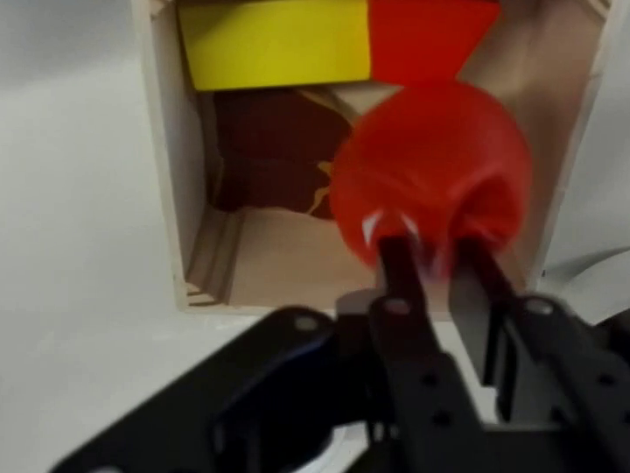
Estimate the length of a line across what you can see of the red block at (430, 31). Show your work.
Real span ≈ 3.7 cm
Endpoints: (369, 31), (487, 31)
Apparent span = 487 - 369 = 118 px
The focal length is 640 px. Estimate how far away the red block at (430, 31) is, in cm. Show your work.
Depth = focal length * real span / apparent span = 640 * 3.7 / 118 = 20.1 cm
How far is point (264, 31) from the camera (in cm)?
19.8
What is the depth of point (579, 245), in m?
0.294
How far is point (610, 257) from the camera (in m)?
0.297
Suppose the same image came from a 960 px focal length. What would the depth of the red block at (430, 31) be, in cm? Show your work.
Depth = focal length * real span / apparent span = 960 * 3.7 / 118 = 30.1 cm
